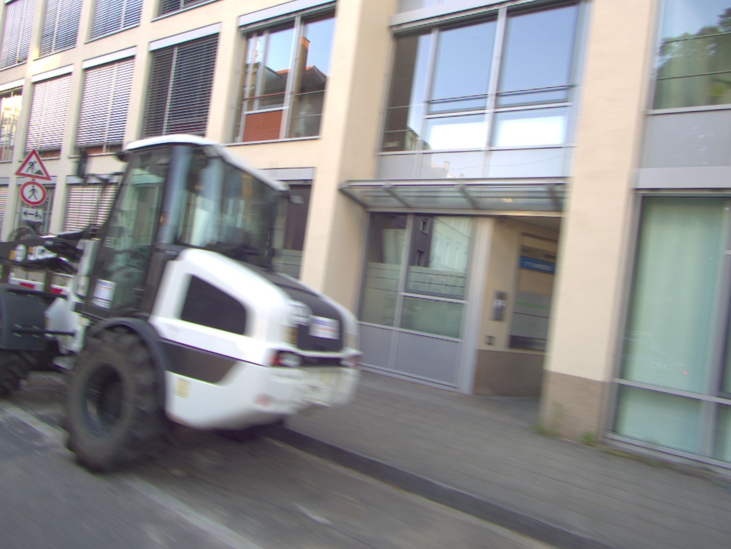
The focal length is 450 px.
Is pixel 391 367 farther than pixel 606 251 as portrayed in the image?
Yes

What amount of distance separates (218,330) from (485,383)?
5567 millimetres

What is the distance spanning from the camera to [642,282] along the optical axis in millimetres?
6051

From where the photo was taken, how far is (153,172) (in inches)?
150

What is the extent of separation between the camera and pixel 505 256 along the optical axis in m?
7.72

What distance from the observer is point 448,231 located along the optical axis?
8.00 m

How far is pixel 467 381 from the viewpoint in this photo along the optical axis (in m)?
7.51

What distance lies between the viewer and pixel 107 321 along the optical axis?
3644 mm

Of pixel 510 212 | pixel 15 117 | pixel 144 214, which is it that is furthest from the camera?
pixel 15 117

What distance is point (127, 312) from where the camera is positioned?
11.1ft

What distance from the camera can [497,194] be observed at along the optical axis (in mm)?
7398

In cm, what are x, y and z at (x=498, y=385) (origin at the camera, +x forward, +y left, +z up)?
(773, -226, -183)

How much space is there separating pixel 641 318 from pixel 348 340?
4.06 metres

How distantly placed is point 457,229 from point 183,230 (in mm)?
5425

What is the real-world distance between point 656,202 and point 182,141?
5.60m

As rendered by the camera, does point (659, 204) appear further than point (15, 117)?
No

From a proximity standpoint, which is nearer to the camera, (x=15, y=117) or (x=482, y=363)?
(x=482, y=363)

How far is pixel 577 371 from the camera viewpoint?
224 inches

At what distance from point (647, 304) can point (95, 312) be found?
20.2 feet

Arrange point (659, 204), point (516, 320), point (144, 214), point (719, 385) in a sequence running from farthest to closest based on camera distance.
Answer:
point (516, 320), point (659, 204), point (719, 385), point (144, 214)

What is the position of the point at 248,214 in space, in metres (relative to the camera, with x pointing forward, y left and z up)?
(3.84, 1.01, 0.50)

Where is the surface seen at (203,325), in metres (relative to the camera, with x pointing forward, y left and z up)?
(3.22, 1.17, -0.35)

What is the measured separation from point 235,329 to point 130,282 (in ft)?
4.68
